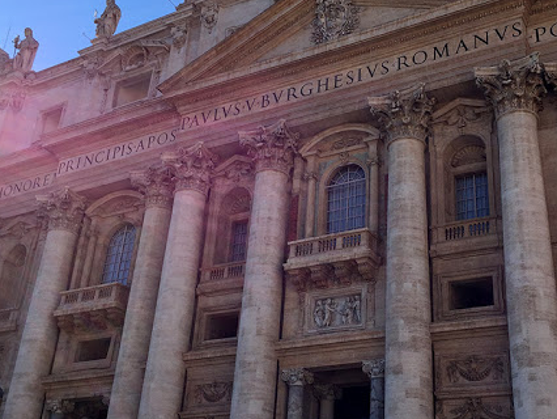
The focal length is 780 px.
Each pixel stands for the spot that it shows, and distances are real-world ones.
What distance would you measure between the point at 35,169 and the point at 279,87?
1212cm

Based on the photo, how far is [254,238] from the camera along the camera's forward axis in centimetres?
2389

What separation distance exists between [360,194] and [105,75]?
14318 millimetres

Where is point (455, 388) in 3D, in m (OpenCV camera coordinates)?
(4.53, 4.57, 19.62)

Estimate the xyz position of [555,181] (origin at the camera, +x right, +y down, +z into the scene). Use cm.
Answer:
(752, -76, 2067)

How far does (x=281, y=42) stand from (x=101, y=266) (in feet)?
35.1

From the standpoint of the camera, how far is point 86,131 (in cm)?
3068

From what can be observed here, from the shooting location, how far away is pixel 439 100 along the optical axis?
23.1 meters

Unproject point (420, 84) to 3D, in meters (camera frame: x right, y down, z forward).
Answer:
(4.20, -3.70, 22.76)

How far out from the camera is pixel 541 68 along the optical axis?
68.6ft

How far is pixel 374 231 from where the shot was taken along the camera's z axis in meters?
22.6

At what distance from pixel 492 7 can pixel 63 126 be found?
61.7 feet

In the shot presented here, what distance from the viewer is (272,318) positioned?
74.8 feet

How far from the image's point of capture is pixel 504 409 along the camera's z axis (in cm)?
1880

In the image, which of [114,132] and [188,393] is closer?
[188,393]

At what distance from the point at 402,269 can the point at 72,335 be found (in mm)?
13421

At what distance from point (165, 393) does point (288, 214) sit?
6624 mm

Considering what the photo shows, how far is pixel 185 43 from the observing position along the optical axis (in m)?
31.3

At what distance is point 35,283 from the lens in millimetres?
28991

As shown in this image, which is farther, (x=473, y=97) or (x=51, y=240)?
(x=51, y=240)

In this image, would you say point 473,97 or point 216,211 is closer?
point 473,97
